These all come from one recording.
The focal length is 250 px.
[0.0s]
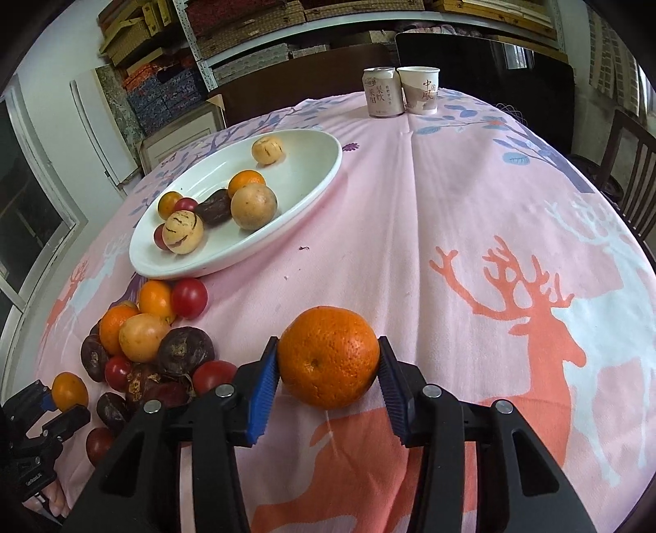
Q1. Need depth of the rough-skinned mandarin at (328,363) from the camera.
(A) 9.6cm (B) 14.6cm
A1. A

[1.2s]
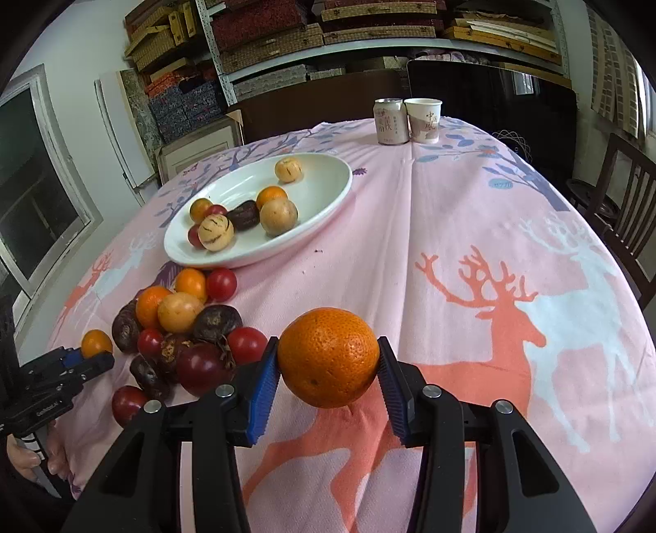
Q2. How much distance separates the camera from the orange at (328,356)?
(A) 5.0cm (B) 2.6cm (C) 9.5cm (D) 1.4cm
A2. C

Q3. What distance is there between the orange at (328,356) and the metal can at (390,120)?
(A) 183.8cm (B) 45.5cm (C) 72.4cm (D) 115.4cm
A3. B

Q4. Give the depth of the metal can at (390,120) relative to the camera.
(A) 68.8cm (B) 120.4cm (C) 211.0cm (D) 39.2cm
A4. D

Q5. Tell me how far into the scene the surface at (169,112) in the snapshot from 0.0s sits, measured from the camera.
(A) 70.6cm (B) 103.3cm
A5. B

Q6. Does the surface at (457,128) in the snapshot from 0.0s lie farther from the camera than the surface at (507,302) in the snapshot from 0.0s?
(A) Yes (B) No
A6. A

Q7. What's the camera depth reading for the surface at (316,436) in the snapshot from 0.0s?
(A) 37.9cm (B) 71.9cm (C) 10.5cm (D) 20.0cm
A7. C

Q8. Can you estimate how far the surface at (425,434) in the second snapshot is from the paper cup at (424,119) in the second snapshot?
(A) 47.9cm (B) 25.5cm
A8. A

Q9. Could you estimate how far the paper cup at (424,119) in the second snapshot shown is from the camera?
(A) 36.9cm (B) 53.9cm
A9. A

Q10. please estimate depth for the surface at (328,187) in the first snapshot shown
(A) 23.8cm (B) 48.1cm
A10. A

